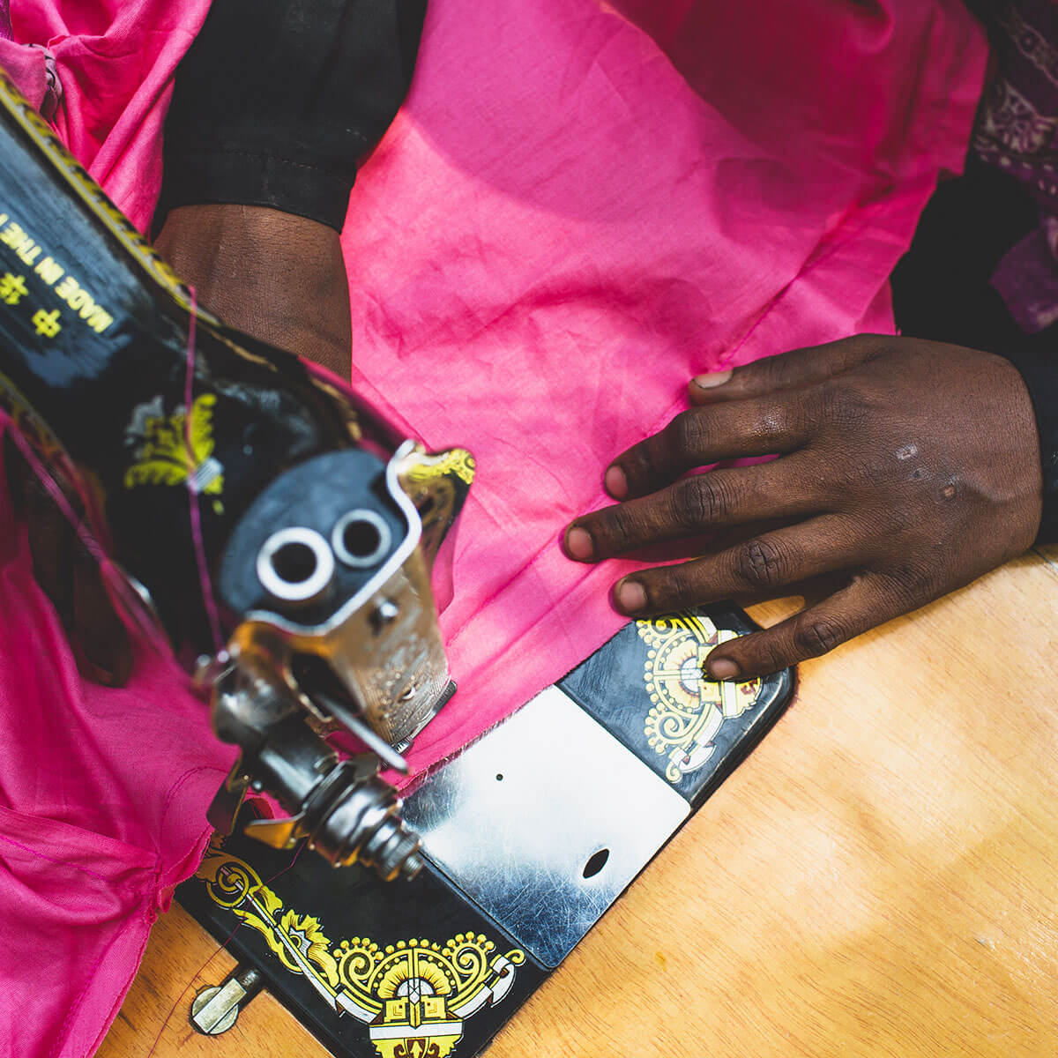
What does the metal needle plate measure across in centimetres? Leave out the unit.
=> 8.4
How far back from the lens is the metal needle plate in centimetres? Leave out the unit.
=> 41.0
